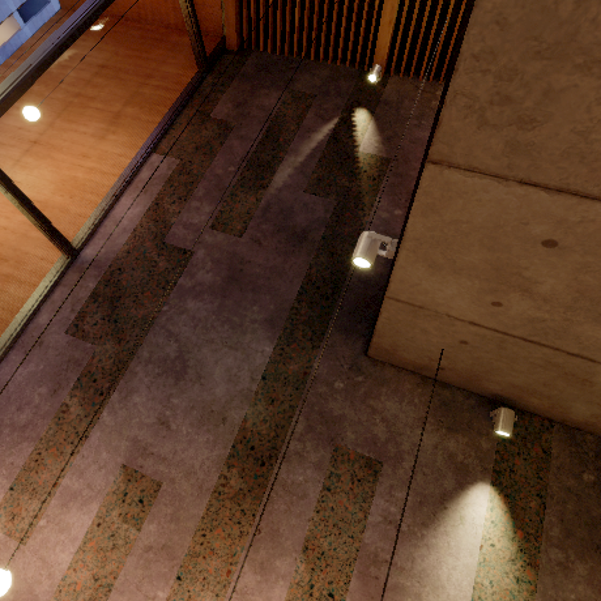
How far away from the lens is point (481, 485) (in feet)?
13.7

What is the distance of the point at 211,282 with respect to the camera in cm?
528

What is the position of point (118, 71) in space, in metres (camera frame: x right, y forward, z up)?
(-3.28, 7.26, 4.14)

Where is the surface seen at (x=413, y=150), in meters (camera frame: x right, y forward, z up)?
(1.65, 6.11, 2.20)

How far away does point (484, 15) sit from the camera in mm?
1436

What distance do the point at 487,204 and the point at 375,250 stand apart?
36.9 inches

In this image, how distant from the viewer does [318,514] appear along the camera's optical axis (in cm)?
411

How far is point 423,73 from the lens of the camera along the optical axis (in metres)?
6.85

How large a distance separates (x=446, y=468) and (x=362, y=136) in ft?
15.2

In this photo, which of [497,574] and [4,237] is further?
[4,237]

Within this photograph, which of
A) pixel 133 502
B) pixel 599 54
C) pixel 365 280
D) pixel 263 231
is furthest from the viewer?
pixel 263 231

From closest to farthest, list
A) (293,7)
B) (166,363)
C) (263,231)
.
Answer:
(166,363), (263,231), (293,7)

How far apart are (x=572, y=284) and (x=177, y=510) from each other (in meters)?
3.92

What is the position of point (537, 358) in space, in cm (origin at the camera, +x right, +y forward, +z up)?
(187, 340, -45)

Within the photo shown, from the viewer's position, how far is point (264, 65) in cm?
713

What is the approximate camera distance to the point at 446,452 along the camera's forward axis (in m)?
4.32

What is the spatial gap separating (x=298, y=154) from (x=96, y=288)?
134 inches

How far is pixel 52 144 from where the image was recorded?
651 centimetres

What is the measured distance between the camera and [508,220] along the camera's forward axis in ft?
7.30

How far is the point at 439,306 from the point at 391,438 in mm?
1789

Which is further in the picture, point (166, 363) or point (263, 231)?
point (263, 231)

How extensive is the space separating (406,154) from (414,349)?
329 cm

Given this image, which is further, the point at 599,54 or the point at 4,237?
the point at 4,237
